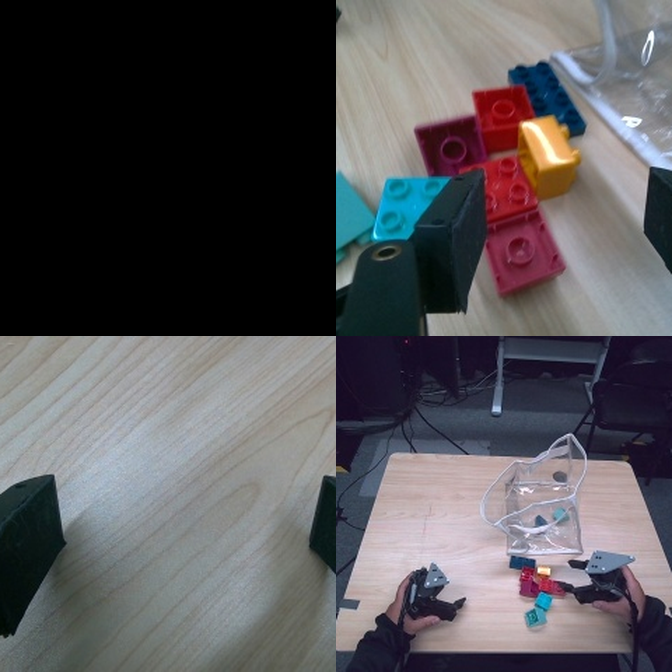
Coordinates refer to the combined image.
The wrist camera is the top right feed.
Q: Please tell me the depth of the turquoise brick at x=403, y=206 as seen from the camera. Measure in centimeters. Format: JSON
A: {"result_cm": 14.0}
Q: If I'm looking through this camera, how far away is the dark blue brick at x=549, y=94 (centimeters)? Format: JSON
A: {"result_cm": 20.0}
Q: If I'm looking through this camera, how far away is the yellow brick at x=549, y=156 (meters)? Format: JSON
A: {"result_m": 0.147}
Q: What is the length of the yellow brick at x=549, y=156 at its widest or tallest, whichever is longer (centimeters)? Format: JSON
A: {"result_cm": 4.2}
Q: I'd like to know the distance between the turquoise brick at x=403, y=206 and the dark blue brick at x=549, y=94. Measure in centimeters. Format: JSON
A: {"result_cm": 11.3}
